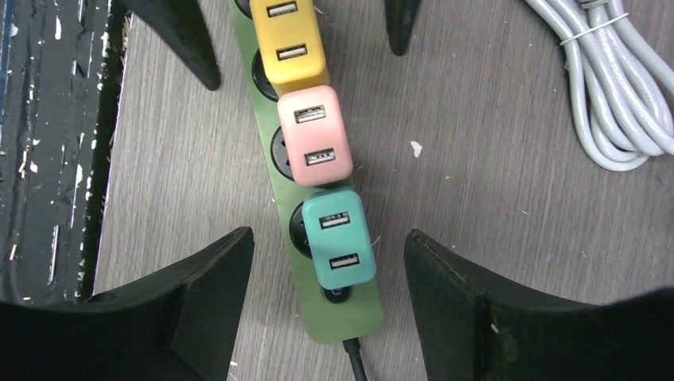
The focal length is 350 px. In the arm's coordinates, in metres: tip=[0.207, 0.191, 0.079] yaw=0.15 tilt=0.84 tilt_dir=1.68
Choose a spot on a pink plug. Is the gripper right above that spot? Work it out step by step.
Pink plug: at (310, 111)
Where the gripper would land: (325, 236)
Error right in the picture ≈ -0.006 m
Error up in the picture ≈ 0.053 m
Picture right, in the arm's axes = (cos(yaw), sin(yaw)) = (cos(0.15), sin(0.15)) = (0.989, 0.149)
Picture up, in the arm's axes = (-sin(yaw), cos(yaw)) = (-0.149, 0.989)
Move = error right × picture right + error up × picture up = -0.006 × (0.989, 0.149) + 0.053 × (-0.149, 0.989) = (-0.014, 0.052) m
Target = tip + move = (0.207, 0.191) + (-0.014, 0.052) = (0.193, 0.243) m
Length of the move = √((-0.014)² + 0.052²) = 0.054 m
Lined up (within 0.02 m)? 0.054 ≥ 0.02, so no
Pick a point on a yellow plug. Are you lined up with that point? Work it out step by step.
Yellow plug: at (284, 19)
Where the gripper would land: (325, 236)
Error right in the picture ≈ -0.017 m
Error up in the picture ≈ 0.090 m
Picture right, in the arm's axes = (cos(yaw), sin(yaw)) = (cos(0.15), sin(0.15)) = (0.989, 0.149)
Picture up, in the arm's axes = (-sin(yaw), cos(yaw)) = (-0.149, 0.989)
Move = error right × picture right + error up × picture up = -0.017 × (0.989, 0.149) + 0.090 × (-0.149, 0.989) = (-0.030, 0.086) m
Target = tip + move = (0.207, 0.191) + (-0.030, 0.086) = (0.177, 0.277) m
Length of the move = √((-0.030)² + 0.086²) = 0.091 m
Lined up (within 0.02 m)? 0.091 ≥ 0.02, so no
